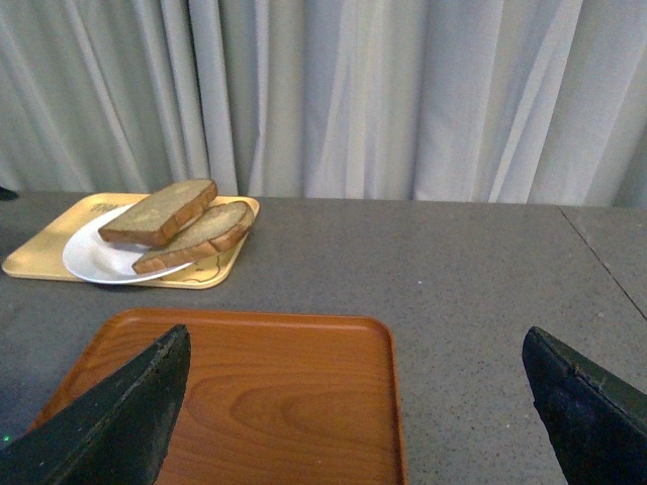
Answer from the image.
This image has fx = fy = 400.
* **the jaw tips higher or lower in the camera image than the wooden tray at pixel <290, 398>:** higher
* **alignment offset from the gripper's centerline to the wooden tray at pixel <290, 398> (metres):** 0.038 to the left / 0.226 down
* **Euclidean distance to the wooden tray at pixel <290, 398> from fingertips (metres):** 0.283
